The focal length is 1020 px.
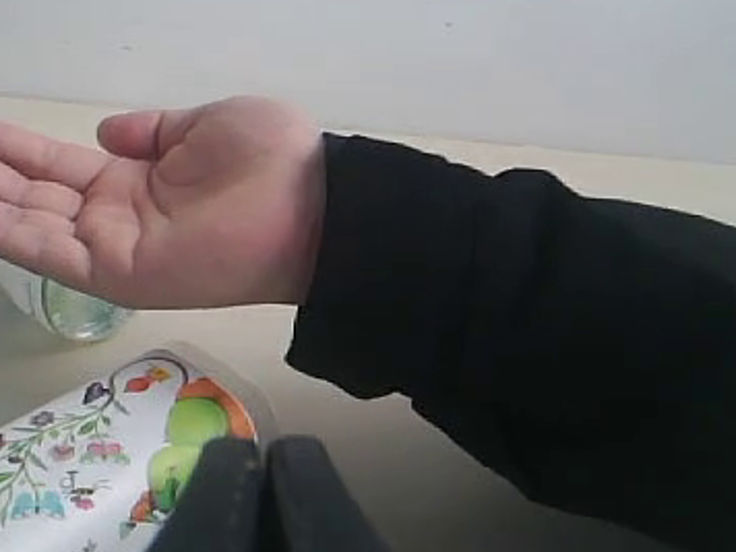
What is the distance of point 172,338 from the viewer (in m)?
0.46

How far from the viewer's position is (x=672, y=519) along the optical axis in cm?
30.6

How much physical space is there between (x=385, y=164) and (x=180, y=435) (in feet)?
0.33

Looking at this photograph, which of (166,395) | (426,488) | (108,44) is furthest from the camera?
(108,44)

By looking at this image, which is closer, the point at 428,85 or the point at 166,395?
the point at 166,395

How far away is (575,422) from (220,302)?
0.11m

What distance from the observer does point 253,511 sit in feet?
0.32

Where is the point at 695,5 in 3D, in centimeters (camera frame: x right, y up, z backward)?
(19.7, 16.5, -64.1)

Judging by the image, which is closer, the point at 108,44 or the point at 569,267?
the point at 569,267

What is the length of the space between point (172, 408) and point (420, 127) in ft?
1.37

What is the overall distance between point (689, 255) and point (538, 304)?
0.04 meters

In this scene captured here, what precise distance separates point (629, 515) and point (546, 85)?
1.339 feet

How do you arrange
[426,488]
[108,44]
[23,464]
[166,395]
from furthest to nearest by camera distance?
[108,44] → [426,488] → [166,395] → [23,464]

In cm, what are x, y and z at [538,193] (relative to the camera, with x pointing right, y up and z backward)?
(4.9, 2.4, -30.5)

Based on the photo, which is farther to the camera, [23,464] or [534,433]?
[534,433]

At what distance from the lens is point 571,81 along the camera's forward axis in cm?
66.8

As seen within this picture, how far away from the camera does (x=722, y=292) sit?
0.29 meters

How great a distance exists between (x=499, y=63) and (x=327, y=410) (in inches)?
12.34

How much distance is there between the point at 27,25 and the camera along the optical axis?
2.078ft

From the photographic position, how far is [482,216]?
29.6 cm

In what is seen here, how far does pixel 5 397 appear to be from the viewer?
41.2 cm

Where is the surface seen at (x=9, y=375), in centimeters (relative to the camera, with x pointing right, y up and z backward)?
(-15.3, -4.3, -42.4)

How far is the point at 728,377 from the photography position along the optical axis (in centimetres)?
28.8
